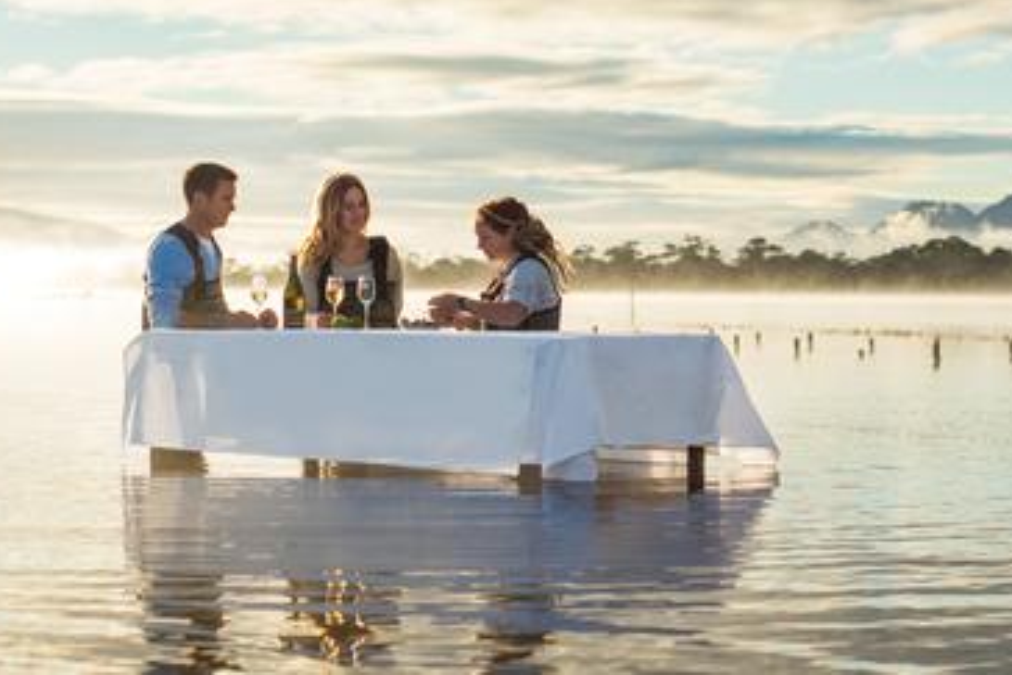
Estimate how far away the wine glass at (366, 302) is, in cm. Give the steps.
Opposite edges: (365, 277), (370, 328)
Actual span ≈ 32.0 cm
Apparent span = √((370 - 365)² + (328 - 277)²) = 51 px
Focal length ≈ 2450 px
Distance from the camera = focal length × actual span / apparent span = 2450 × 32.0 / 51 = 1537.3 cm
